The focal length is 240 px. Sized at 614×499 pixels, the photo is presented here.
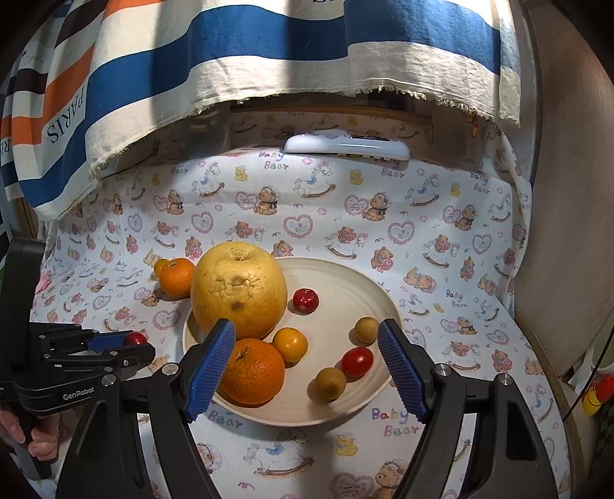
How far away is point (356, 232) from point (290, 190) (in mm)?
96

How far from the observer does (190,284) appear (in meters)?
0.244

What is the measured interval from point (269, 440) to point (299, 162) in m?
0.265

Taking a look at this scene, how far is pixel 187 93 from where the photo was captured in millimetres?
174

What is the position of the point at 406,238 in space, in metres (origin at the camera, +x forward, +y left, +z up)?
(0.286, -0.129, 0.027)

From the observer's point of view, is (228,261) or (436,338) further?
(436,338)

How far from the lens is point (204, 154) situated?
270 mm

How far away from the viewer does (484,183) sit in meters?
0.232

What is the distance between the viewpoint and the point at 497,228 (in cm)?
25.3

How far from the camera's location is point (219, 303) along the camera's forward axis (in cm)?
16.2

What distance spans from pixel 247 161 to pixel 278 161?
0.037 meters

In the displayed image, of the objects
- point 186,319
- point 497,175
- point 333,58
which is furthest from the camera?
point 497,175

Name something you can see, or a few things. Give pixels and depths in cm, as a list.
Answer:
- cream plate (345,413): 12.5 cm
- pomelo (239,290): 16.5 cm

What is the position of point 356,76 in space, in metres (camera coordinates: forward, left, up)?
(0.171, -0.047, 0.174)

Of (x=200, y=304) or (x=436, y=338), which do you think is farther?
(x=436, y=338)

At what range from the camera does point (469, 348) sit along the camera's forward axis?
0.199 meters

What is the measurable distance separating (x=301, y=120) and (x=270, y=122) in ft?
0.165

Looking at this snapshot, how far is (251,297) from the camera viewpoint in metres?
0.169
